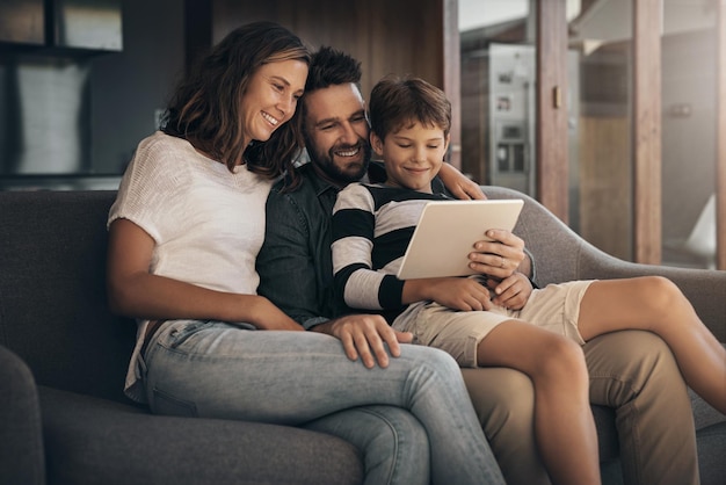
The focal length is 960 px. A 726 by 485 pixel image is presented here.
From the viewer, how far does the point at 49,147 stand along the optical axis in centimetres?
513

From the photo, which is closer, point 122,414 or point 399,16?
point 122,414

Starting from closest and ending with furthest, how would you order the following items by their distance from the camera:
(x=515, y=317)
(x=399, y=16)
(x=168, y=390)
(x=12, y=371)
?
1. (x=12, y=371)
2. (x=168, y=390)
3. (x=515, y=317)
4. (x=399, y=16)

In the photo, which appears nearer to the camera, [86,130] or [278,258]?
[278,258]

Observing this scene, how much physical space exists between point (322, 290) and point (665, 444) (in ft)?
2.57

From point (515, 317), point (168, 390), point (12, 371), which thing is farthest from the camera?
point (515, 317)

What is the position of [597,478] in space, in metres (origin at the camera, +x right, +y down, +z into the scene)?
(0.41, 0.41, 1.66)

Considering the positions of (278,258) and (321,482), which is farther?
(278,258)

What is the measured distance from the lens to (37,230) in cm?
196

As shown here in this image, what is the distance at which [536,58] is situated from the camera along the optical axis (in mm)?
4660

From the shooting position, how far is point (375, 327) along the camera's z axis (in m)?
1.67

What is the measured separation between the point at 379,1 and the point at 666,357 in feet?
10.7

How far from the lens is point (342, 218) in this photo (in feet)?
6.86

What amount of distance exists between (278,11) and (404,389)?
3132 mm

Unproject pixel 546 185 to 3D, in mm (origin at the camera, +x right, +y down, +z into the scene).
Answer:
(901, -282, 4703)

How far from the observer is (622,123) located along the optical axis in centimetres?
500

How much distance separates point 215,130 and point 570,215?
10.4 feet

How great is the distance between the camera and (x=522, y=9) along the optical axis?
15.3ft

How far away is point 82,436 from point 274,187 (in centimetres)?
83

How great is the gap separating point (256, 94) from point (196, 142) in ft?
0.55

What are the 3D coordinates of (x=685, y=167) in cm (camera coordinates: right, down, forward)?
(173, -40, 513)

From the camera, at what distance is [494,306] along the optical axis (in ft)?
6.52

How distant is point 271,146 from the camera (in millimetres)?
2184
